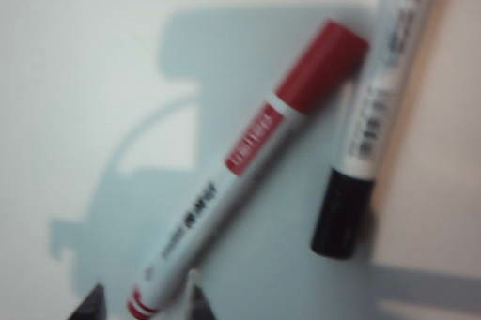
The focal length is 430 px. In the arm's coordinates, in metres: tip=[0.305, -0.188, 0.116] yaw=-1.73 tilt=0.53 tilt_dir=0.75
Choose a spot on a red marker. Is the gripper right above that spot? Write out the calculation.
Red marker: at (251, 163)
Spot straight below the gripper: (246, 199)
Offset right in the picture ≈ 0.003 m
Offset up in the picture ≈ 0.016 m
Picture right, in the arm's axes = (cos(yaw), sin(yaw)) = (cos(-1.73), sin(-1.73)) = (-0.159, -0.987)
Picture up, in the arm's axes = (-sin(yaw), cos(yaw)) = (0.987, -0.159)
Move = offset right × picture right + offset up × picture up = 0.003 × (-0.159, -0.987) + 0.016 × (0.987, -0.159) = (0.015, -0.006) m
Goal = tip + move = (0.305, -0.188) + (0.015, -0.006) = (0.320, -0.194) m
Length of the move = √(0.015² + (-0.006)²) = 0.016 m
Lined up (within 0.02 m)? 0.016 < 0.02, so yes
